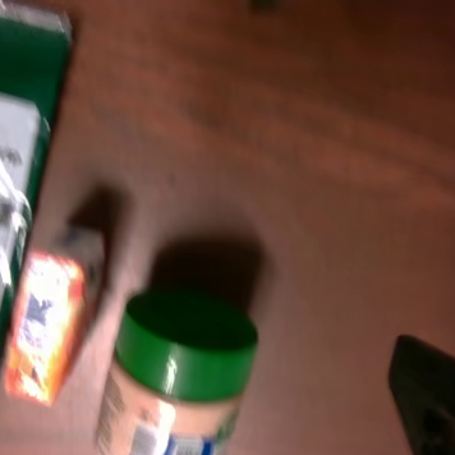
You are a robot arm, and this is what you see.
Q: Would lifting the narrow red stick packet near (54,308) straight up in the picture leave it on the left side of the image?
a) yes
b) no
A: a
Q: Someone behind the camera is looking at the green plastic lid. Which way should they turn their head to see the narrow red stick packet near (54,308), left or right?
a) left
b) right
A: a
